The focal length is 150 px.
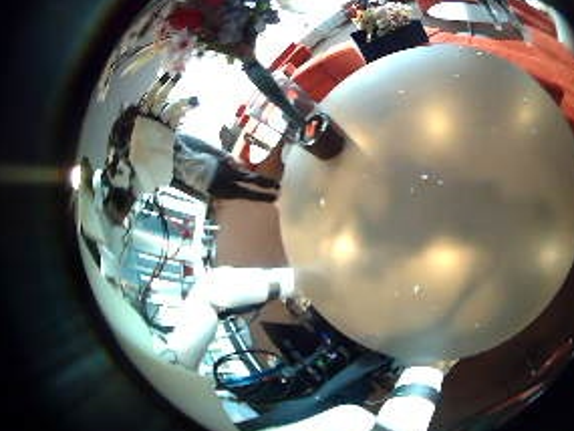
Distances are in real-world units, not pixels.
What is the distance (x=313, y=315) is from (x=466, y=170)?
606mm

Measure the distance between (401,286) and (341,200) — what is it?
236 mm

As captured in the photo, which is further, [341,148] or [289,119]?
[341,148]

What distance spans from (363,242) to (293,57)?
468.1 cm

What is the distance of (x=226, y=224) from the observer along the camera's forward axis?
12.779 ft

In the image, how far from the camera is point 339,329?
312mm

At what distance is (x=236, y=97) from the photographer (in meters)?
3.877

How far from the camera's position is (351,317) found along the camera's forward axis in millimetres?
290

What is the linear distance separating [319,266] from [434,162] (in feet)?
1.190

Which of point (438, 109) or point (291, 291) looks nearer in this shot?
point (438, 109)

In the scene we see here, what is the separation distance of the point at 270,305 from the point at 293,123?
85.92 inches

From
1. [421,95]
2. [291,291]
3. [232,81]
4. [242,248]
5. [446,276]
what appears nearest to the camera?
[446,276]

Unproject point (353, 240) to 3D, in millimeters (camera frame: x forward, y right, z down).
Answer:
(311, 141, 60)

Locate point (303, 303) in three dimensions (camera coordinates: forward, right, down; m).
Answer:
(0.523, 0.037, 0.316)

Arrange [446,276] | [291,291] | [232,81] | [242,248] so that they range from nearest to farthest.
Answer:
[446,276], [291,291], [242,248], [232,81]

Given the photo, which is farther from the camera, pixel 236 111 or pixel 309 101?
pixel 236 111

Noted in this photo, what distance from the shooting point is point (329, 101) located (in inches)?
18.26

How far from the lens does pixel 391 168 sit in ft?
0.826

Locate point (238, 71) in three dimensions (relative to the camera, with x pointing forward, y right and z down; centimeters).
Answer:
(322.3, -179.9, -380.2)

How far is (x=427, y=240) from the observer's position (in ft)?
0.599

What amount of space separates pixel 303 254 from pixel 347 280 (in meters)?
0.157

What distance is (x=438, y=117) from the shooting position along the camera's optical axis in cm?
16.0

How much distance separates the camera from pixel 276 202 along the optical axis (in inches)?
83.57
